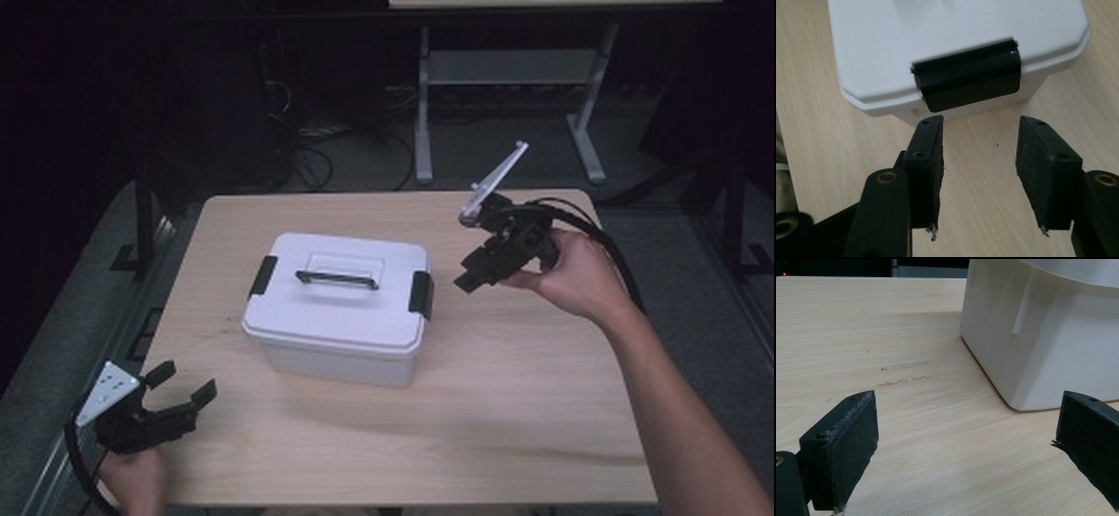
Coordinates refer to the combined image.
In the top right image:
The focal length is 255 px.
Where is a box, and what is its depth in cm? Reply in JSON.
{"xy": [942, 29], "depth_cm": 16.9}
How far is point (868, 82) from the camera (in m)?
0.17
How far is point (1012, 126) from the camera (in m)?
0.30
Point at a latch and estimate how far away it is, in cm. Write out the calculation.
Position in the image: (968, 82)
Edges: (920, 89), (1020, 63)
Apparent size = √((1020 − 920)² + (89 − 63)²) = 103 px
Physical size ≈ 6.7 cm
Depth = focal length × physical size ÷ apparent size = 255 × 6.7 ÷ 103 = 16.6 cm
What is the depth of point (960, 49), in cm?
16.6
